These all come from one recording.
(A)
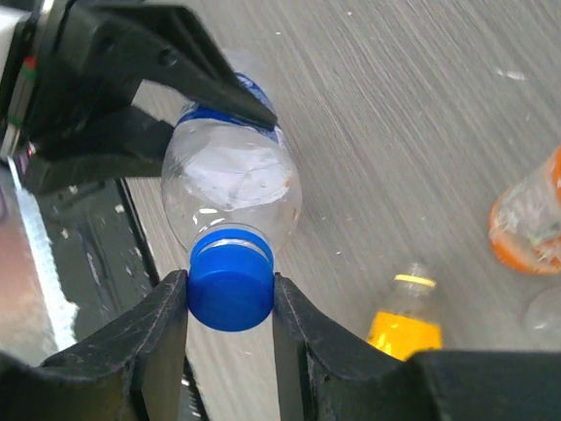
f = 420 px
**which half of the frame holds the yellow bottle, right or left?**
Right.

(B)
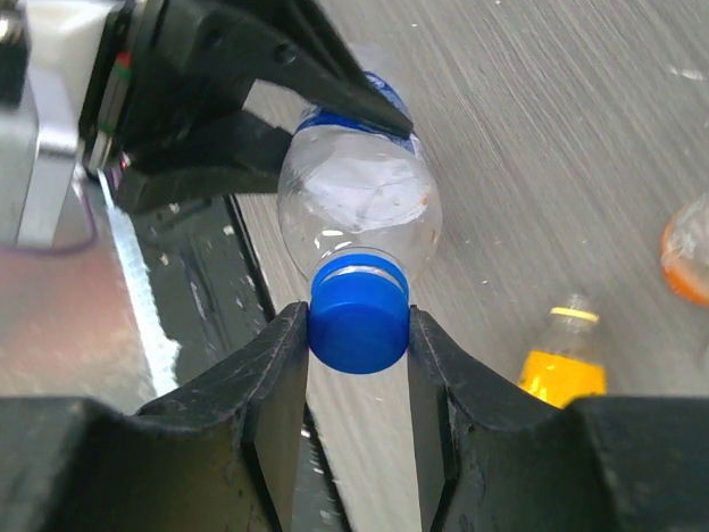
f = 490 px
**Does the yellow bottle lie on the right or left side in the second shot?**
Right.

